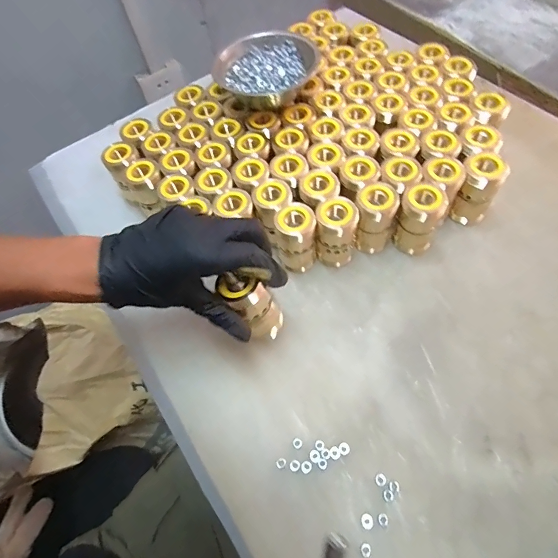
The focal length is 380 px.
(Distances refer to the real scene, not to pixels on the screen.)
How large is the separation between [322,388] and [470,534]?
15.4 centimetres

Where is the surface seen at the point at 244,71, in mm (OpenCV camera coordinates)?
(-43, -259, 473)

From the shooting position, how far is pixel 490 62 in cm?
59.4

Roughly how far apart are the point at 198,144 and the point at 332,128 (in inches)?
6.22

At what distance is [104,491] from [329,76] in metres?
0.705

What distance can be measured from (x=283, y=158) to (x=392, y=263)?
169 mm

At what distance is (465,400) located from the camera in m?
0.336

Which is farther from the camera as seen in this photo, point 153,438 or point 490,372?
point 153,438

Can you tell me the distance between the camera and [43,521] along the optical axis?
0.560 meters

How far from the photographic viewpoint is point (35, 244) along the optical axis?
29.1 centimetres

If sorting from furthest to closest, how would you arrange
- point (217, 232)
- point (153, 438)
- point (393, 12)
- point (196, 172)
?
point (393, 12) > point (153, 438) > point (196, 172) > point (217, 232)

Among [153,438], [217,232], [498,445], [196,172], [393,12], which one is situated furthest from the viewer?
[393,12]

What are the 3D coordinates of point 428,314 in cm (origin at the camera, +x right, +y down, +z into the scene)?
(15.1, 3.6, 38.2)

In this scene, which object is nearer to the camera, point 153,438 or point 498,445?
point 498,445

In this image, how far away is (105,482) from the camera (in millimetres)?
611

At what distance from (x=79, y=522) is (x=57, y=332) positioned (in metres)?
0.299

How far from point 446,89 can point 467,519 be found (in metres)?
0.452

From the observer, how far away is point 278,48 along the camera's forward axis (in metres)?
0.475

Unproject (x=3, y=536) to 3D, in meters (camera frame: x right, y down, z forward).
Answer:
(-0.399, 0.373, 0.548)

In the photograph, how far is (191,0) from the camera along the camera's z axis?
72.4cm

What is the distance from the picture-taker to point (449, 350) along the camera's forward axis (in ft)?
1.180

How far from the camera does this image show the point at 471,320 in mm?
373

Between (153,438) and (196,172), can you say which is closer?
(196,172)
